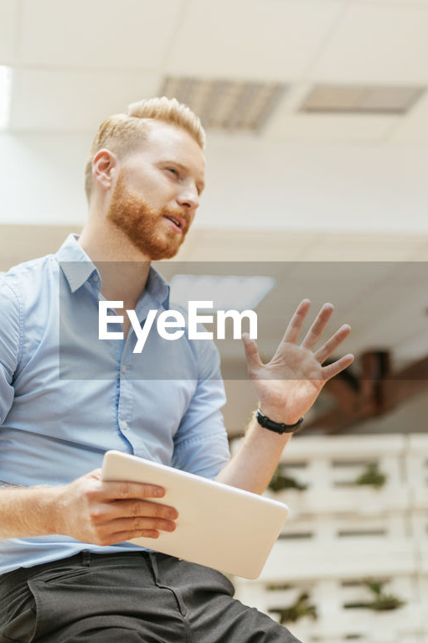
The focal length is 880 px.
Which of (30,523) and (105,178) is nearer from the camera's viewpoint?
(30,523)

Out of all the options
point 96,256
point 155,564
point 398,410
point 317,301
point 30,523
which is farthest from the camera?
point 398,410

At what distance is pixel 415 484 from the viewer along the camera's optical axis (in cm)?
491

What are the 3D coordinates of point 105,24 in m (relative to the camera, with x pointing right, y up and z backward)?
(-0.44, 1.20, -3.53)

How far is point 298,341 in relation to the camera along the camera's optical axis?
5.23ft

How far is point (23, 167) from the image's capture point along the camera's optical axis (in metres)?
4.32

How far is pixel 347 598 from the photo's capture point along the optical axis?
4692 millimetres

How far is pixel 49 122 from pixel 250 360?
10.1 ft

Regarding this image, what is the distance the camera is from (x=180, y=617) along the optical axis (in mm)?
1247

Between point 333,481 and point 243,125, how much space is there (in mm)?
1987

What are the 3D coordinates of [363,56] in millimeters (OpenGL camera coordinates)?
(654, 1157, -3880)

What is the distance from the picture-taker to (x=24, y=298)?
1.45 metres

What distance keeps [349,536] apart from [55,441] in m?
3.81

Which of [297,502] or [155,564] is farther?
[297,502]

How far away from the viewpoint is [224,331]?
5.50m

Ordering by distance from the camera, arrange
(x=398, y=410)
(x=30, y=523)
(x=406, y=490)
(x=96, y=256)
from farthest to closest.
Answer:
(x=398, y=410), (x=406, y=490), (x=96, y=256), (x=30, y=523)

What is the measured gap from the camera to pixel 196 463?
1615 mm

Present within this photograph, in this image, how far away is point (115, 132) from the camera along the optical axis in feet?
5.54

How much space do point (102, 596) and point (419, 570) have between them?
12.8ft

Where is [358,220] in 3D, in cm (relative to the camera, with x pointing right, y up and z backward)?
(76, 53, -466)

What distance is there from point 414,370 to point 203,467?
5.86 m

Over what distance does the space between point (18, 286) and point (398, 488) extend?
12.5 feet

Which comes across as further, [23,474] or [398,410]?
[398,410]
